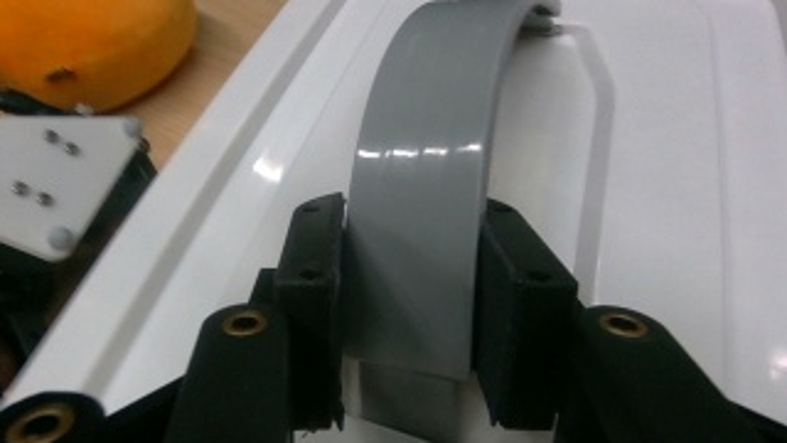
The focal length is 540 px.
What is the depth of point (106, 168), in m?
0.196
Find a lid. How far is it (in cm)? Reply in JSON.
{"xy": [689, 168], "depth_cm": 16.0}
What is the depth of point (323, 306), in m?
0.074
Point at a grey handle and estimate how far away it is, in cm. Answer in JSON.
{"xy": [431, 153], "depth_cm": 9.5}
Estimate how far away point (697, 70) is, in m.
0.184
